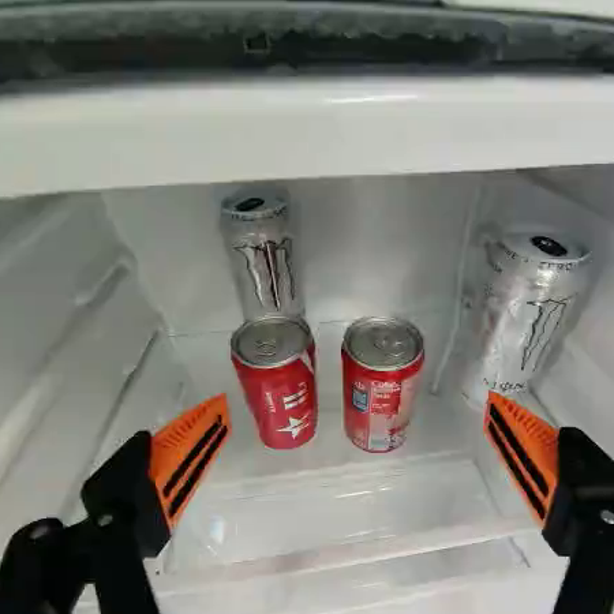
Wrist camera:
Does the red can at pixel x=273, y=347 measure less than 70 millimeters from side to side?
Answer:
Yes
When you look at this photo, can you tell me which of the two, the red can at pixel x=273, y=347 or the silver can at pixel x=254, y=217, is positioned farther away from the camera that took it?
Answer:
silver can
